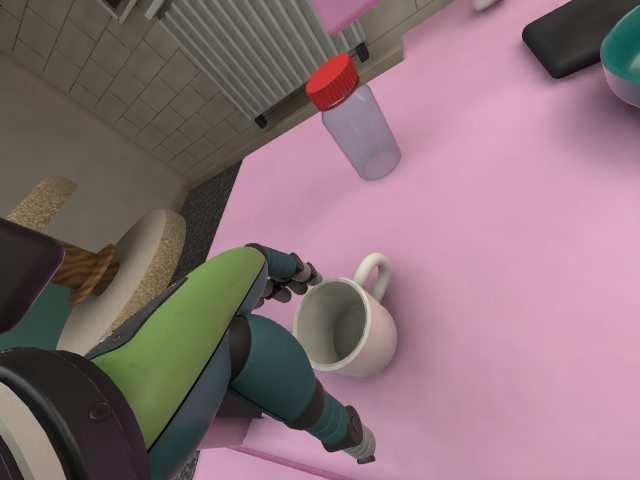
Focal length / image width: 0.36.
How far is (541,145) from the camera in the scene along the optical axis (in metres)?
0.225

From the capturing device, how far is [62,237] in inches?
90.06

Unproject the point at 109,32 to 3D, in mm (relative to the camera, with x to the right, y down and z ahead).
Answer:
(-1711, -1686, 2046)

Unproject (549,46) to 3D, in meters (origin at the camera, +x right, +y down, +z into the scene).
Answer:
(0.228, -0.192, 0.250)

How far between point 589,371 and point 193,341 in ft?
0.692

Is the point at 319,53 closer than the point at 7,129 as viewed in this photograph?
Yes

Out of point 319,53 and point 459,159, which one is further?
point 319,53

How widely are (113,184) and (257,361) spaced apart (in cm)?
349.6

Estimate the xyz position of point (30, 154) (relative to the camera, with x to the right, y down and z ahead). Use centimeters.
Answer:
(-258.0, -76.2, 224.3)

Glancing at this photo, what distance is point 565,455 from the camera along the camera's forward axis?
0.136 metres

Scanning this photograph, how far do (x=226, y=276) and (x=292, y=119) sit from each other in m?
2.532

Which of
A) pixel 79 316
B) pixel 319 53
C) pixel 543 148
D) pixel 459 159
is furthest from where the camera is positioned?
pixel 319 53

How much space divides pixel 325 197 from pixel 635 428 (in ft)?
1.065

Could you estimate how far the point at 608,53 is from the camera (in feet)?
0.610

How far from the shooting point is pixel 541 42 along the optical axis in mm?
259

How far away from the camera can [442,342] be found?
19.4cm

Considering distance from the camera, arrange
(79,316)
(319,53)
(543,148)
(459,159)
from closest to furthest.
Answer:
(543,148), (459,159), (79,316), (319,53)

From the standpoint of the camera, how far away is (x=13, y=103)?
2230 millimetres

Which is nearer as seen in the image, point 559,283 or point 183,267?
point 559,283

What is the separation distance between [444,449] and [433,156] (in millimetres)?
269

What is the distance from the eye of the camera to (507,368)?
166 mm

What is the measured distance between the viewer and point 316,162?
42.9 centimetres

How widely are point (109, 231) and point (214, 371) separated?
3.302 meters
